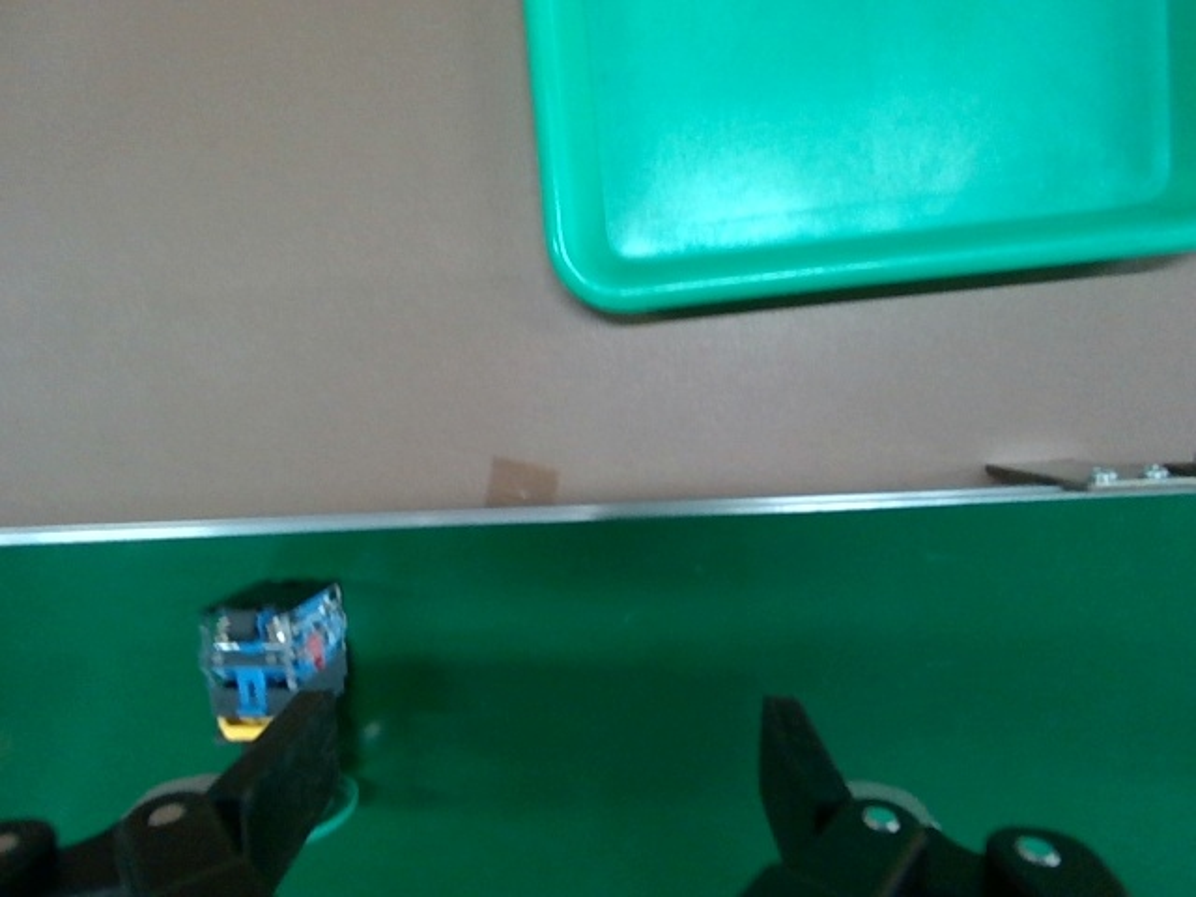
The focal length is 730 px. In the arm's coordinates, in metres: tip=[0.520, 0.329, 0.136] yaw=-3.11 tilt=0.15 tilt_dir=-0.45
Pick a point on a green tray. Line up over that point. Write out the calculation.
Green tray: pixel (767, 148)
Going straight down, the gripper lands at: (597, 626)
Gap right in the picture: about 0.060 m
Gap up in the picture: about 0.171 m
Picture right, in the arm's axes = (cos(yaw), sin(yaw)) = (cos(-3.11), sin(-3.11)) = (-1.000, -0.032)
Picture up, in the arm's axes = (-sin(yaw), cos(yaw)) = (0.032, -1.000)
Move = gap right * picture right + gap up * picture up = 0.060 * (-1.000, -0.032) + 0.171 * (0.032, -1.000) = (-0.055, -0.173) m
New position = tip + move = (0.520, 0.329) + (-0.055, -0.173) = (0.465, 0.156) m
Distance to move = sqrt((-0.055)^2 + (-0.173)^2) = 0.182 m
Lined up to begin with (within 0.02 m)? 0.182 >= 0.02, so no
